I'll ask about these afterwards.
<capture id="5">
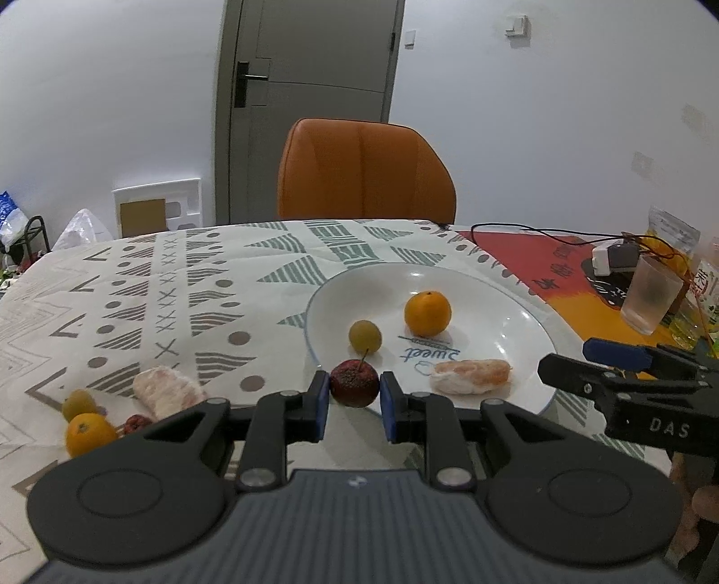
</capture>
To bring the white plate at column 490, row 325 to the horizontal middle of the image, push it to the left.
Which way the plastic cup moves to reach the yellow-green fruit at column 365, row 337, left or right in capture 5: left.
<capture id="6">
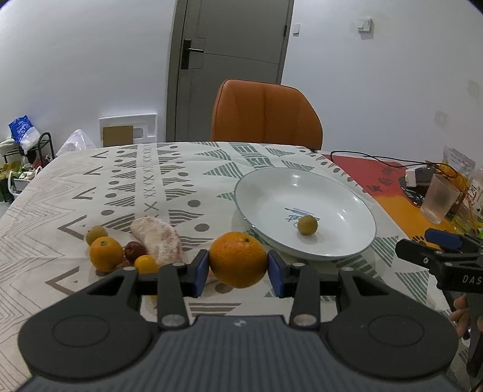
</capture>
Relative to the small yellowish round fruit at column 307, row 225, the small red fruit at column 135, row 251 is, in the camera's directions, 20 centimeters to the left, 2 centimeters down and 7 centimeters back.
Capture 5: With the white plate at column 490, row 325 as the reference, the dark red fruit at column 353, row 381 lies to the left in the picture.
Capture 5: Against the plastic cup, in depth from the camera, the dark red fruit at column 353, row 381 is closer.
